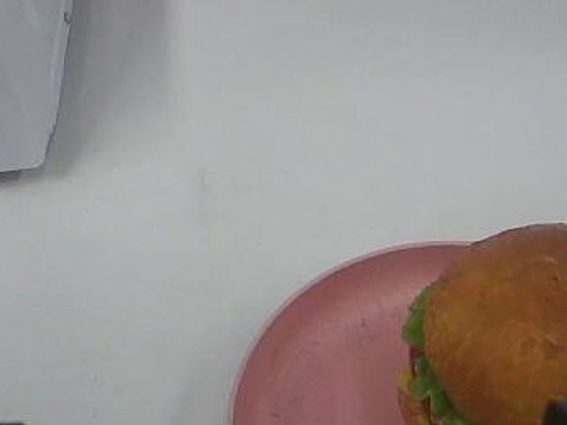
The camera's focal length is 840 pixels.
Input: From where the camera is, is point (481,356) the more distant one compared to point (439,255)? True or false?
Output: False
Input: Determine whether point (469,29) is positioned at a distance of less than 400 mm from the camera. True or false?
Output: False
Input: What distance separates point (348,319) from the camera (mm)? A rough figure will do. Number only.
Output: 432
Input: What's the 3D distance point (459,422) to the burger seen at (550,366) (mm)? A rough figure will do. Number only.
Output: 45
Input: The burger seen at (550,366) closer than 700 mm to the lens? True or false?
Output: True
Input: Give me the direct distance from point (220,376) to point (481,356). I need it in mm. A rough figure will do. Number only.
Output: 153
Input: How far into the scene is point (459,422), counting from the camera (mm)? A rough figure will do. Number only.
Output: 333
